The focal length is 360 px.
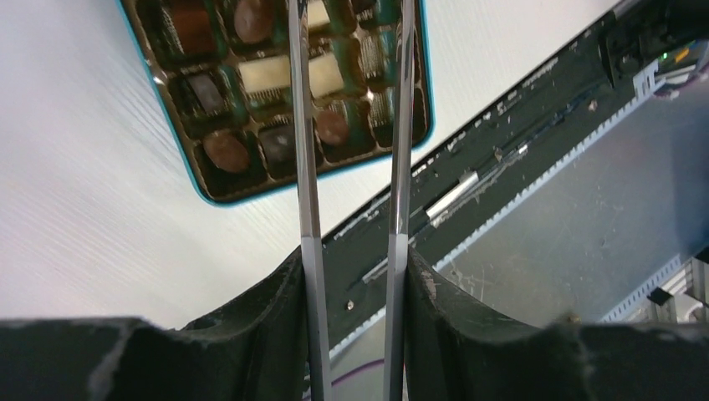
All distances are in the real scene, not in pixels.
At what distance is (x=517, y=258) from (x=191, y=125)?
0.411 m

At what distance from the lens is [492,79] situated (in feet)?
1.162

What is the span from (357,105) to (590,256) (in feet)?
1.472

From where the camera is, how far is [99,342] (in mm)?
33

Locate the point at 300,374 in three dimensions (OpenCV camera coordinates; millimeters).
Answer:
(-17, 48, 100)

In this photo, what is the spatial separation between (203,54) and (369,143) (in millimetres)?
131

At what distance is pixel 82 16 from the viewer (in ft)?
0.748

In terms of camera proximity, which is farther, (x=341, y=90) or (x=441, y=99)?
(x=441, y=99)

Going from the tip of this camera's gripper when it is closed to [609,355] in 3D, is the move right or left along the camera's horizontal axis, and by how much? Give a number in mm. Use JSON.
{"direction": "right", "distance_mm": 24}

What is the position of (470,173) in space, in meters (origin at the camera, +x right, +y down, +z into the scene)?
(0.118, -0.031, 0.389)

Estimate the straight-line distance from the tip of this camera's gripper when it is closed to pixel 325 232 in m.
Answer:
0.208

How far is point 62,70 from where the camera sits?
235 mm

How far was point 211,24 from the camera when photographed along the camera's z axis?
0.747ft

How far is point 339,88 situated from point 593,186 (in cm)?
37.7

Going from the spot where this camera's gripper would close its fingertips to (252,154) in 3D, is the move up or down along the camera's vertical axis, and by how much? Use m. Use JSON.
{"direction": "up", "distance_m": 0.054}

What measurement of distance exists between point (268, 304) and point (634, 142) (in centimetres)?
54.3

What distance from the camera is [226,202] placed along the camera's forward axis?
0.253 meters

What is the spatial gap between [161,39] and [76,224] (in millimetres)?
161

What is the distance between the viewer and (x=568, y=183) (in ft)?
1.468

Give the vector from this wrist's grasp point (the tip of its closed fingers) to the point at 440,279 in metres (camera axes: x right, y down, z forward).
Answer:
(0.024, 0.003, -0.048)

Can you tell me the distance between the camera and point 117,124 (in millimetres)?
258

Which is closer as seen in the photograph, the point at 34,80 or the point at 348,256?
the point at 34,80

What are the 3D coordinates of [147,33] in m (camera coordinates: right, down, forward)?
(-0.122, -0.096, 0.205)

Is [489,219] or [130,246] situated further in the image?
[489,219]

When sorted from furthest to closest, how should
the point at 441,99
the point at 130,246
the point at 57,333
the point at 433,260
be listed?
the point at 433,260, the point at 441,99, the point at 130,246, the point at 57,333

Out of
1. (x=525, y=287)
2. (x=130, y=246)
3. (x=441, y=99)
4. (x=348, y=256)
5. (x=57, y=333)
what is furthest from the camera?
(x=525, y=287)

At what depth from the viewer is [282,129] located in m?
0.270
